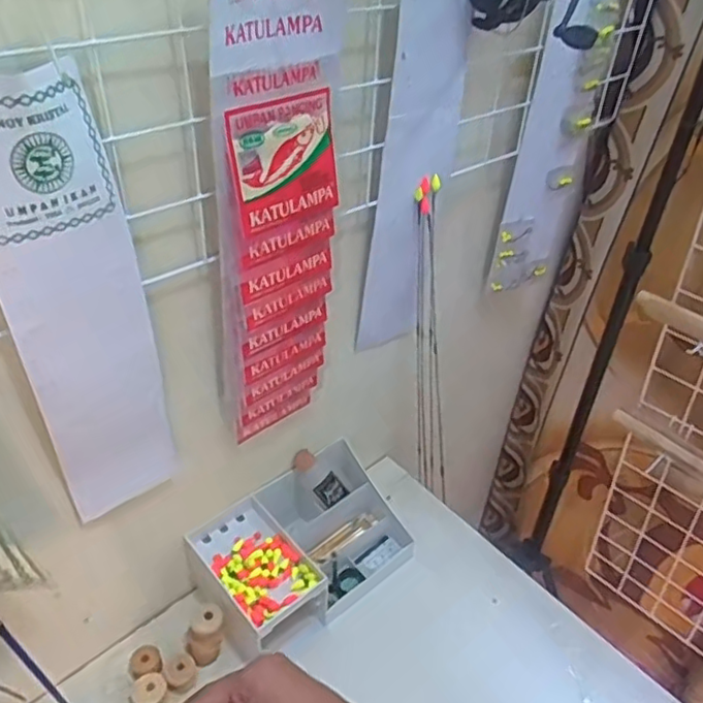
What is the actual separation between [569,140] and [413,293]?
10.67 inches

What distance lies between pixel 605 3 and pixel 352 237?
365 millimetres

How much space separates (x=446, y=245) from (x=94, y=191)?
52.9 cm

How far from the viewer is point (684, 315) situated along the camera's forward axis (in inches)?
28.74

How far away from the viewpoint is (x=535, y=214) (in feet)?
2.65

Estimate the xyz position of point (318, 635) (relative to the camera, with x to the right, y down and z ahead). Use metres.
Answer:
(-0.036, 0.319, 0.740)

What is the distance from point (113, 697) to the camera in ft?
2.35

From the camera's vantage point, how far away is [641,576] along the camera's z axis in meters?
1.00

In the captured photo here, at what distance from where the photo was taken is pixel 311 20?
475mm

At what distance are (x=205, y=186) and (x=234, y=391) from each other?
0.21 metres

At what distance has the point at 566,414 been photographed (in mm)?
1055

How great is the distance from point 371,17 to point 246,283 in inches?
9.59

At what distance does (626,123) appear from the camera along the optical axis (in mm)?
838

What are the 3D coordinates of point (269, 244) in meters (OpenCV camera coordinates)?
(-0.067, -0.090, 0.537)

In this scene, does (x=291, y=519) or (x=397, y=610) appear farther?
(x=291, y=519)

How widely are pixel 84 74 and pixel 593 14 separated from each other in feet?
1.74

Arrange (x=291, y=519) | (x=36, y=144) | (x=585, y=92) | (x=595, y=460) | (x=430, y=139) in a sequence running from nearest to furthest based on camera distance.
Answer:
(x=36, y=144) → (x=430, y=139) → (x=585, y=92) → (x=291, y=519) → (x=595, y=460)

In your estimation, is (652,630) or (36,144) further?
(652,630)

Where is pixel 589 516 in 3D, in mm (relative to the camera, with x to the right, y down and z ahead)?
(433, 299, 1167)

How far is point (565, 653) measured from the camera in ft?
2.37

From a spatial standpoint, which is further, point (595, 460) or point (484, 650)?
point (595, 460)

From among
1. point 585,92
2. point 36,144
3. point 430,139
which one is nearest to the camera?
point 36,144

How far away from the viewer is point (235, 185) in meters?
0.49
